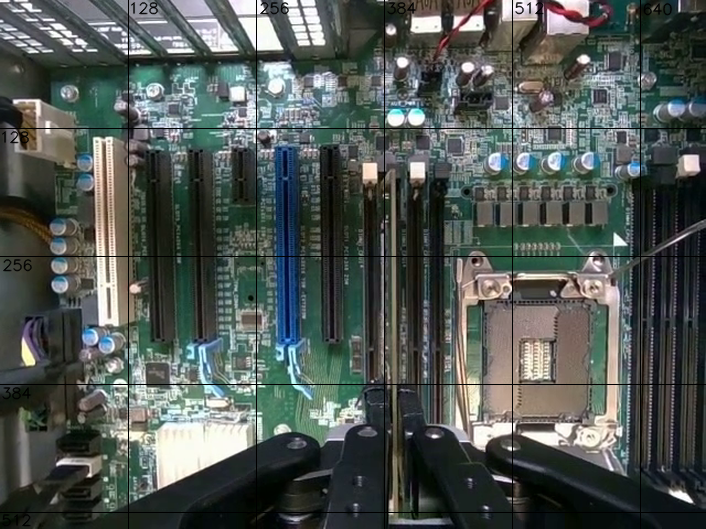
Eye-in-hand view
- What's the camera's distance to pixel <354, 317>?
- Around 20.7 cm
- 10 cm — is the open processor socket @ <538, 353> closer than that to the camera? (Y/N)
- N
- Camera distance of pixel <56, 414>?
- Around 19.3 cm
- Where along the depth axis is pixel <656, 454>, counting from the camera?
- Around 20.0 cm
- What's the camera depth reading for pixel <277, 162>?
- Around 19.7 cm
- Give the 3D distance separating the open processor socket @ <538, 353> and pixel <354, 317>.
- Around 8.8 cm
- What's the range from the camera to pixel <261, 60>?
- Around 20.3 cm
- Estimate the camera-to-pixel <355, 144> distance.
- Around 20.3 cm
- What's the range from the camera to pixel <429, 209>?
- Around 20.0 cm
